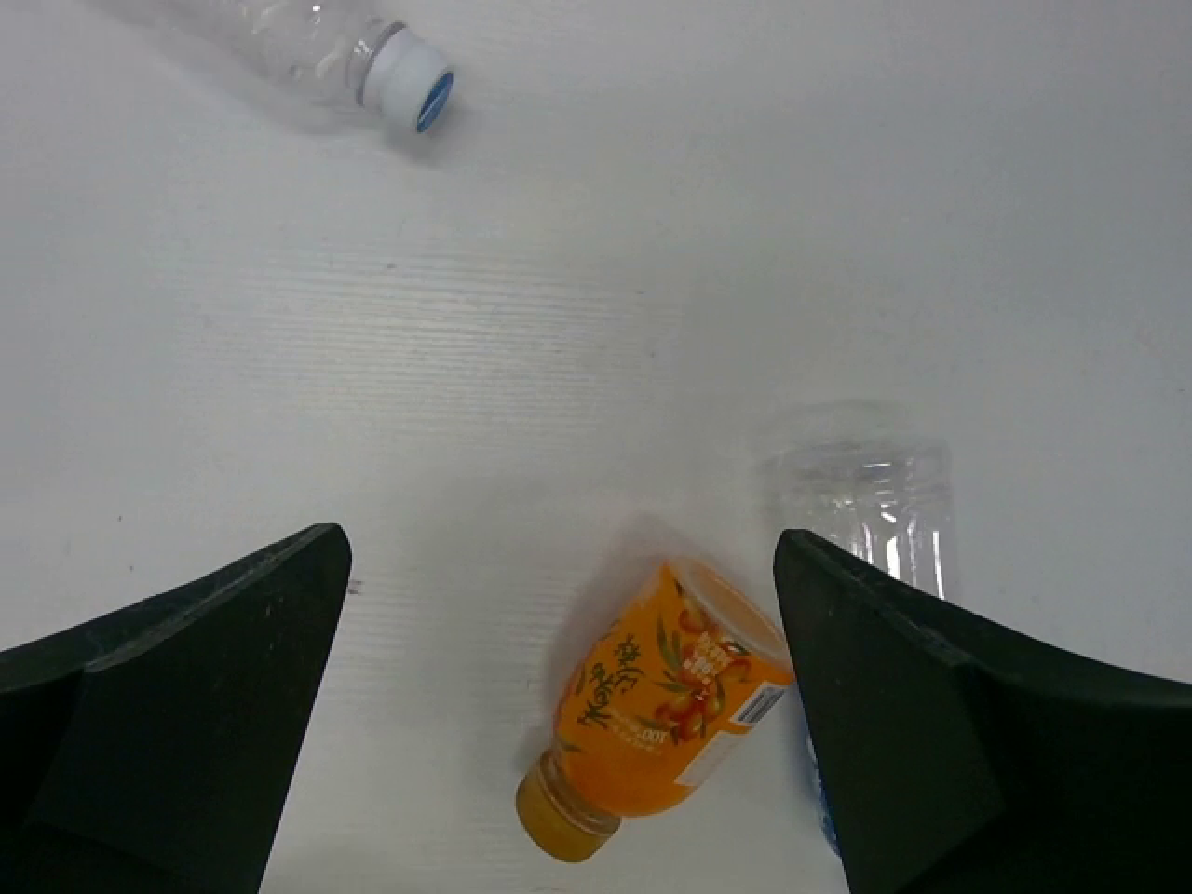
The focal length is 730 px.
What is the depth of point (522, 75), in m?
0.293
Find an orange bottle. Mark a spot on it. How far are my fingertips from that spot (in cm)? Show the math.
Where the fingertips would meet: pixel (561, 542), depth ≈ 14.9 cm
Orange bottle: pixel (690, 669), depth ≈ 23.9 cm
Forward = object depth − fingertip depth = 23.9 − 14.9 = 9.0 cm
Right of the fingertips ≈ 3.9 cm
Down from the fingertips ≈ 5.2 cm
Total distance = √(forward² + right² + down²) = √(9.0² + 3.9² + 5.2²) = 11.1 cm
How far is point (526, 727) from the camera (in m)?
0.302
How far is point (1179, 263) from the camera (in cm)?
33.3
